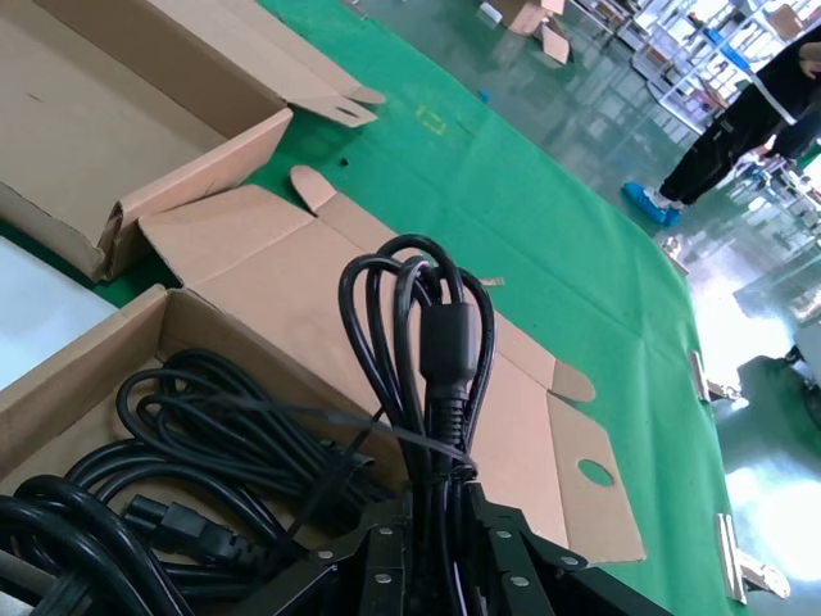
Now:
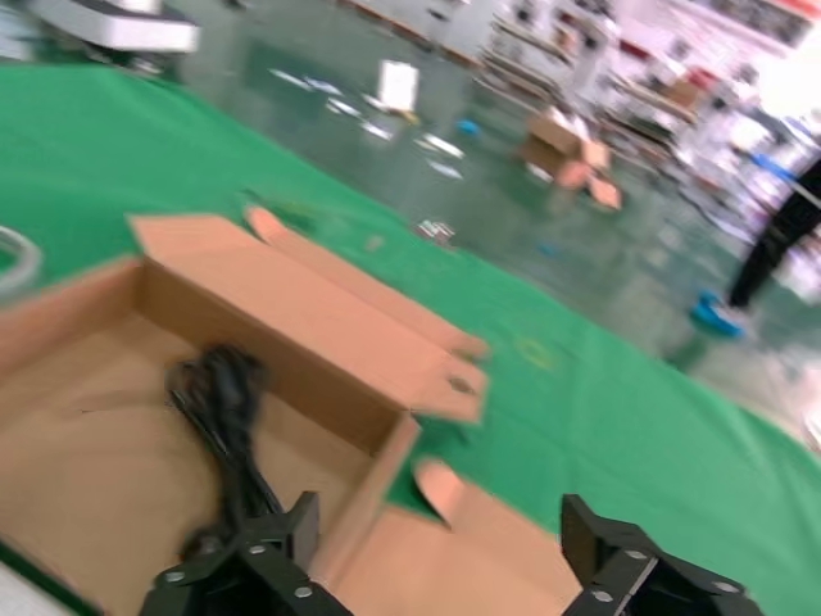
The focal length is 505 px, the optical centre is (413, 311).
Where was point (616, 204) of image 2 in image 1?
[563, 59]
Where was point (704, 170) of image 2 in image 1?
[658, 39]
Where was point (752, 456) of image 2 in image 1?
[611, 241]
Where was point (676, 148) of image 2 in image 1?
[637, 10]
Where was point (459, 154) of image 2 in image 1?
out of view
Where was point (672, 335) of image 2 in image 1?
hidden
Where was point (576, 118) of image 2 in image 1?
out of view
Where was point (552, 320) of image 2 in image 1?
[456, 101]
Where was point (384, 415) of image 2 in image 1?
[260, 106]
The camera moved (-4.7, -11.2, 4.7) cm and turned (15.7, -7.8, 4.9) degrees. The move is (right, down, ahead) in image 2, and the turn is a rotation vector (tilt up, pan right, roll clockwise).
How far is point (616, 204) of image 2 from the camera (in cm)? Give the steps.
In image 1: (563, 59)
Lens distortion: small
With the camera's turn undone = (563, 59) rotated by (-15.7, 7.8, -4.9) degrees = (607, 193)
Disparity in y = 193 - 204 = -11 px
Pixels from centre = 193 - 311 = -118 px
Depth = (focal length × move down - pixels from centre × move ahead) / disparity = (505 × (-11.2) - (-118) × 4.7) / (-11) = (-5656 - (-554.6)) / (-11) = -5101.4 / (-11) = 463.8 cm
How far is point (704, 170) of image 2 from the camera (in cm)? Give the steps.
In image 1: (658, 39)
Lens distortion: small
With the camera's turn undone = (658, 39) rotated by (-15.7, 7.8, -4.9) degrees = (698, 164)
Disparity in x = 698 - 704 = -6 px, too small to triangulate
Depth by eye ≈ 610.6 cm
